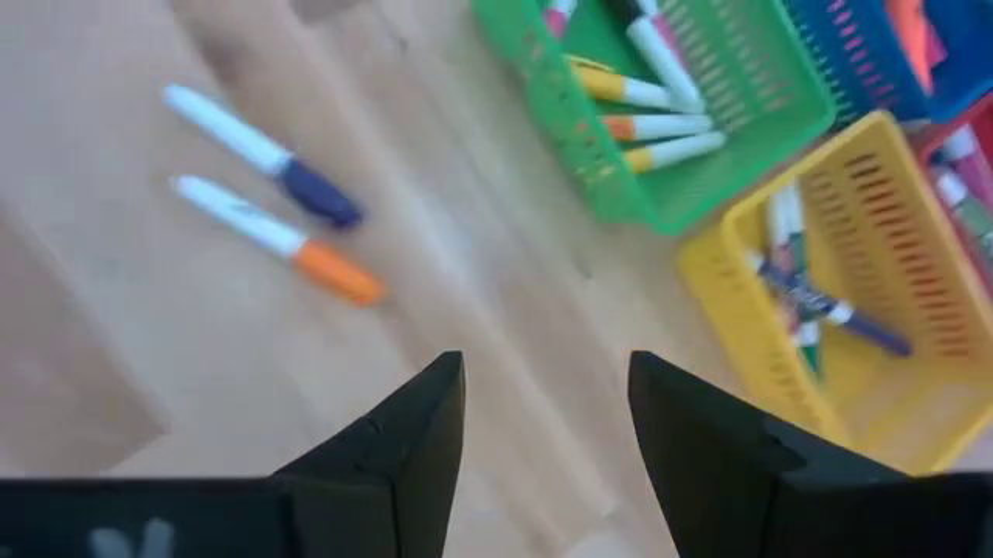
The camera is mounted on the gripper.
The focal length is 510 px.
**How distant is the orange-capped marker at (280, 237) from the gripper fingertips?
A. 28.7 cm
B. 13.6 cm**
B

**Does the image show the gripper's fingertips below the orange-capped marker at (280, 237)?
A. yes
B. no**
A

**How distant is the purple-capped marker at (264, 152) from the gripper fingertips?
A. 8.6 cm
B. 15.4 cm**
B

